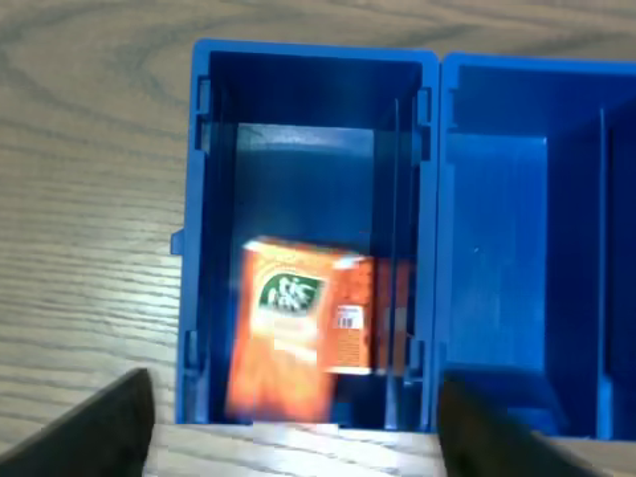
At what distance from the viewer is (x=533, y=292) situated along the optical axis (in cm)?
25.9

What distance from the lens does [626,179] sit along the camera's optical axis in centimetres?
20.2

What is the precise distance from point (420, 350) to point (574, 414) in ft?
0.381

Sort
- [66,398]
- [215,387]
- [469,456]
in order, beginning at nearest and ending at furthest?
[469,456], [215,387], [66,398]

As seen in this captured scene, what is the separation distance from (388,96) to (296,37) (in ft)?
0.287

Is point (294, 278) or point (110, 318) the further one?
point (110, 318)

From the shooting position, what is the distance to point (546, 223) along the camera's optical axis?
0.262 meters

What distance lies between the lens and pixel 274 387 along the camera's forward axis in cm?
20.1

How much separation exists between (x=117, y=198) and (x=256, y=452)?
0.167 metres

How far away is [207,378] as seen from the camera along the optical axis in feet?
0.593

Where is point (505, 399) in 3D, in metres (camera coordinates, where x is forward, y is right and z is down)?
(0.236, 0.099, 0.086)

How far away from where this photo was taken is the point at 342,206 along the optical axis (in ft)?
0.833

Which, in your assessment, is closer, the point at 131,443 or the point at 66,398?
the point at 131,443

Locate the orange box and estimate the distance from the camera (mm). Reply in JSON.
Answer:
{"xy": [298, 337], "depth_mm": 206}

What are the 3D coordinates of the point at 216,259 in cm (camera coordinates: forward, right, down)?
(19.8, -4.8, 1.0)

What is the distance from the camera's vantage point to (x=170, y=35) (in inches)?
9.93

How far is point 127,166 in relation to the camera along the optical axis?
0.245 metres

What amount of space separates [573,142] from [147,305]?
25.2 centimetres
